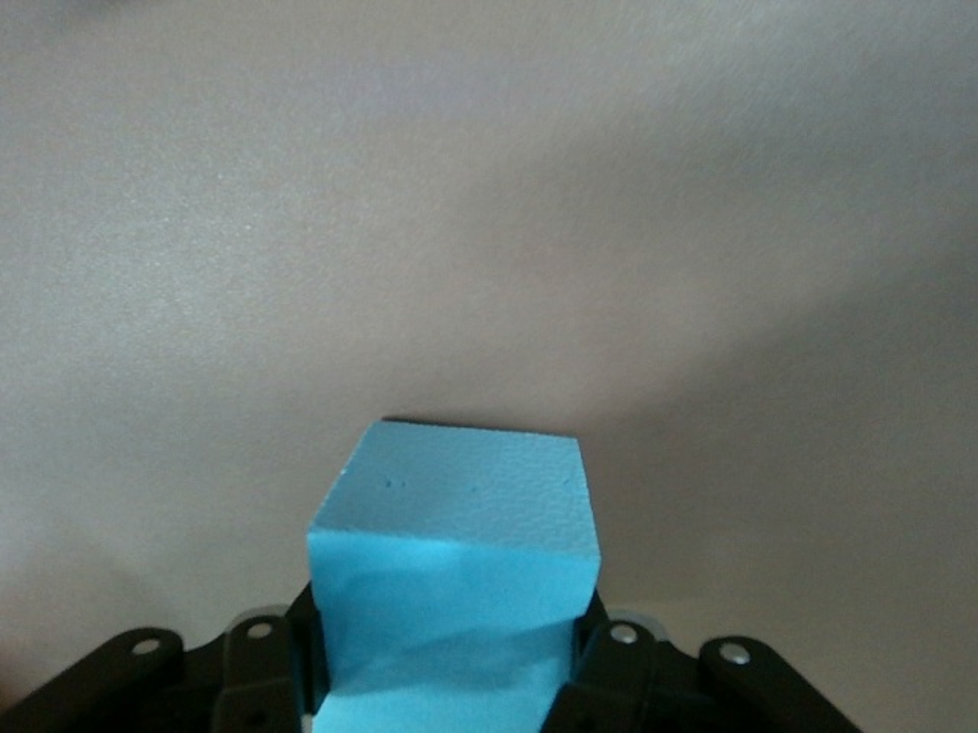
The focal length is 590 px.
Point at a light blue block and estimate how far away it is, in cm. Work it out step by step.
Position in the image: (453, 541)
Edges: (312, 577), (595, 577)
Apparent span = 595 - 312 = 283 px
True span ≈ 5.9 cm
Depth = focal length * true span / apparent span = 590 * 5.9 / 283 = 12.3 cm
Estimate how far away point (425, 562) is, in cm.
12.3
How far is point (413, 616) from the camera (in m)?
0.127
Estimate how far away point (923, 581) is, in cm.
18.0
